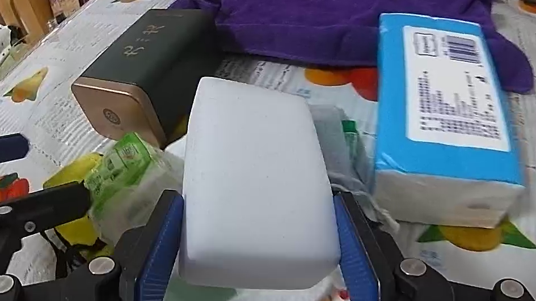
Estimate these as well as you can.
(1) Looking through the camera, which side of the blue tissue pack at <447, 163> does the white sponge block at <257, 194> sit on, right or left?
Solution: left
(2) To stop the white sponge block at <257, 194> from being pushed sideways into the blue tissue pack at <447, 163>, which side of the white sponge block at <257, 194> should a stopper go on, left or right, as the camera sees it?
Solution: right
